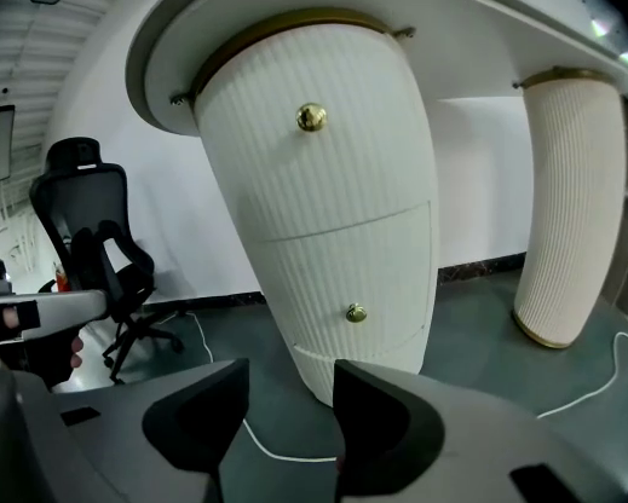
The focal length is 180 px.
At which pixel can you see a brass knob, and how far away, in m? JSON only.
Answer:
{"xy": [311, 117], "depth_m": 0.144}

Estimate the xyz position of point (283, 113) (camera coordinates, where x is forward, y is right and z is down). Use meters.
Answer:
(0.158, -0.026, -0.137)

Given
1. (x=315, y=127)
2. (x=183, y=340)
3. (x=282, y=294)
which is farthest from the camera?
(x=183, y=340)

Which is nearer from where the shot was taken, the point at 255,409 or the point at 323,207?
the point at 323,207

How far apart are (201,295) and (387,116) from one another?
3.949 feet

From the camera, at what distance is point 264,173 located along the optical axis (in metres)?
0.190

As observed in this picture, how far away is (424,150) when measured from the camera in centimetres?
19.9

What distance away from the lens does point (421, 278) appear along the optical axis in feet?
0.817

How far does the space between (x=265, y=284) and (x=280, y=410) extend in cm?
42.0

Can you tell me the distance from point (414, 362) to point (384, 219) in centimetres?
32.7

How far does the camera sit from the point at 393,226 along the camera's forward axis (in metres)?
0.204

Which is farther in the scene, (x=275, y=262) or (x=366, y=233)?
(x=275, y=262)

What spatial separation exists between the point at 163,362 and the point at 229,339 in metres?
0.403

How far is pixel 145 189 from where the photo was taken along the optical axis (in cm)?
75.8

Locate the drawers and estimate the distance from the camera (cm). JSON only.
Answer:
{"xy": [374, 272], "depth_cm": 21.7}

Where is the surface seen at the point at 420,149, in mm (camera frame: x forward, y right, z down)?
(194, 128, -123)

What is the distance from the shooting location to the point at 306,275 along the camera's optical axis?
233 mm

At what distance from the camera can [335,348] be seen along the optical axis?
0.906 feet

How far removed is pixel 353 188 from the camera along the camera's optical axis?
7.17 inches
